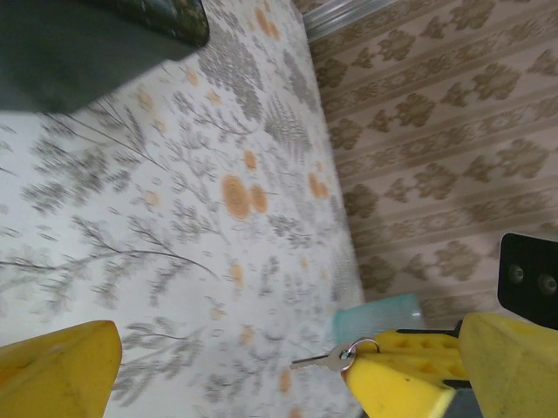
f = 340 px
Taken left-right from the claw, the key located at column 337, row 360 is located 2.2 centimetres to the right.
